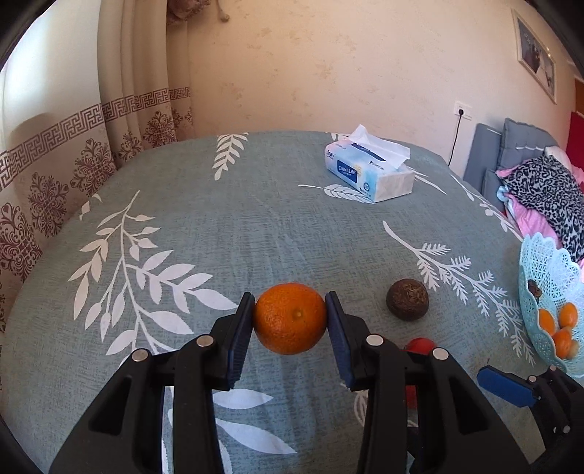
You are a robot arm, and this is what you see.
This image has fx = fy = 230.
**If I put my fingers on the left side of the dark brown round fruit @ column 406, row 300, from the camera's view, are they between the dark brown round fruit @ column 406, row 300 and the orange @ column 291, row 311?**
Yes

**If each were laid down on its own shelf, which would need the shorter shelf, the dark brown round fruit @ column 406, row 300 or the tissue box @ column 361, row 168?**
The dark brown round fruit

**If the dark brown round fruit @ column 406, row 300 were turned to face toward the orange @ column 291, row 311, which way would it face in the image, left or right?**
Left

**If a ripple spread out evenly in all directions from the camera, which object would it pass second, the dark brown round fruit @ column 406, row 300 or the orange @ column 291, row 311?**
The dark brown round fruit

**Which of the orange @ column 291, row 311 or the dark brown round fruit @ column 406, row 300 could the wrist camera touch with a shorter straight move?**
The orange

